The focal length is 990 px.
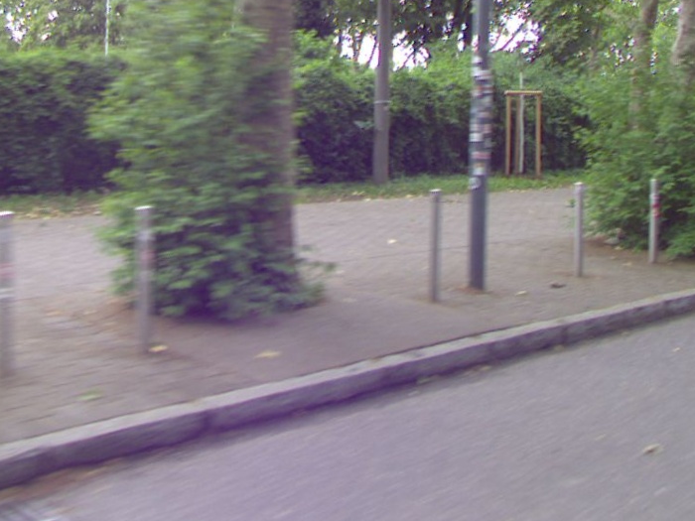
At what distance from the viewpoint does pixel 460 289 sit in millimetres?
9161

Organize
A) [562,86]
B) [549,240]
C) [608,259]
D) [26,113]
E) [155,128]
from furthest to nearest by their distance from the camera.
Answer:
1. [562,86]
2. [26,113]
3. [549,240]
4. [608,259]
5. [155,128]

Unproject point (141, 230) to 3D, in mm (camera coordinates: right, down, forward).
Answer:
(-1461, -189, 6956)

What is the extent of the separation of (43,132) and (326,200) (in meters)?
4.73

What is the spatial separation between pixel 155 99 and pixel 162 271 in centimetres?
129

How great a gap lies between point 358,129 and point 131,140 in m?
13.1

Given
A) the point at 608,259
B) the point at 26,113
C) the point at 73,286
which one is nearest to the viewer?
the point at 73,286

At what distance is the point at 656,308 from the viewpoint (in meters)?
9.33

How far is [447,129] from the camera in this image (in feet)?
76.5

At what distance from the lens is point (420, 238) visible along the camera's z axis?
12185 mm

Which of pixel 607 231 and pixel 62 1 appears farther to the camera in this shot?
pixel 62 1

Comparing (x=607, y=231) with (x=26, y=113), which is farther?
(x=26, y=113)

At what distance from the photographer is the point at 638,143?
12483mm

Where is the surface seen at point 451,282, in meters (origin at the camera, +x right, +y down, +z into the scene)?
(0.92, 0.18, 9.52)

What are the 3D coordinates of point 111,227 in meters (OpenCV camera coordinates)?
(-1.77, -0.22, 7.32)

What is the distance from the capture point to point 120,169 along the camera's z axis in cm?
744

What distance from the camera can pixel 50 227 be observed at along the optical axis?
1152 cm

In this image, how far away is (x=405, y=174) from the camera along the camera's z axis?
2182 cm

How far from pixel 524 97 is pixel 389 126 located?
5.42 m

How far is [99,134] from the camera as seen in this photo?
7258mm

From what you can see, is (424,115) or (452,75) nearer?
(424,115)

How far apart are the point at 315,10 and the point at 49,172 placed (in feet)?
65.1

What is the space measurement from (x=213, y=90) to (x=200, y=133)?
0.38 meters
